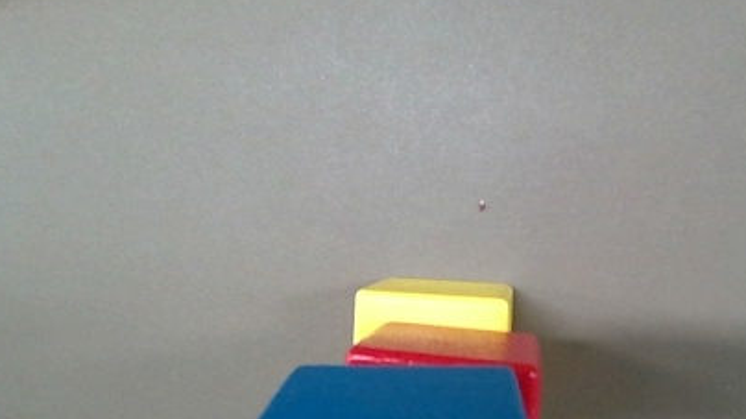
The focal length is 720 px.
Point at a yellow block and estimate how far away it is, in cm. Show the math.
Pixel: (425, 301)
Endpoints: (355, 312), (511, 300)
Apparent size = sqrt((511 - 355)^2 + (312 - 300)^2) = 156 px
Actual size ≈ 5.0 cm
Depth = focal length * actual size / apparent size = 720 * 5.0 / 156 = 23.1 cm
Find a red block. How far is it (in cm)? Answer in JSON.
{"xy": [397, 344], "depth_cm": 19.8}
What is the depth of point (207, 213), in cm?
28.5
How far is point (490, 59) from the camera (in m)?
0.27
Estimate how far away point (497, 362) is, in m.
0.18
